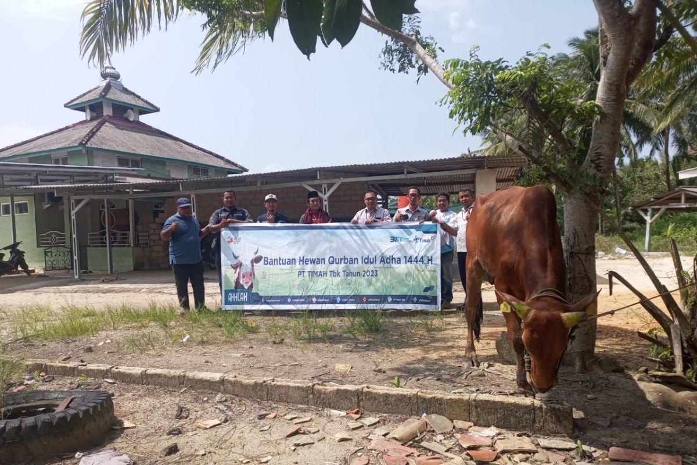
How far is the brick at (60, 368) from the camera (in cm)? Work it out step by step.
Edge pixels: (42, 369), (80, 371)
Actual size ≈ 38.0 cm
Size in pixels = √((80 − 42)² + (371 − 369)²) = 38 px
Focal length ≈ 500 px
Distance = focal length × actual size ÷ size in pixels = 500 × 38.0 ÷ 38 = 500.0 cm
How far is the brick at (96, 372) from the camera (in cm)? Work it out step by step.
Edge pixels: (76, 371), (110, 371)
Actual size ≈ 32.1 cm
Size in pixels = 110 − 76 = 34 px
Distance = focal length × actual size ÷ size in pixels = 500 × 32.1 ÷ 34 = 472.1 cm
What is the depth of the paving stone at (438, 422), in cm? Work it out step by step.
Edge pixels: (423, 416), (453, 426)
Actual size ≈ 22.9 cm
Size in pixels = √((453 − 423)² + (426 − 416)²) = 32 px
Distance = focal length × actual size ÷ size in pixels = 500 × 22.9 ÷ 32 = 357.8 cm
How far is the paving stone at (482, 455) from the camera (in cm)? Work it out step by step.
Edge pixels: (467, 454), (498, 453)
Actual size ≈ 19.3 cm
Size in pixels = √((498 − 467)² + (454 − 453)²) = 31 px
Distance = focal length × actual size ÷ size in pixels = 500 × 19.3 ÷ 31 = 311.3 cm
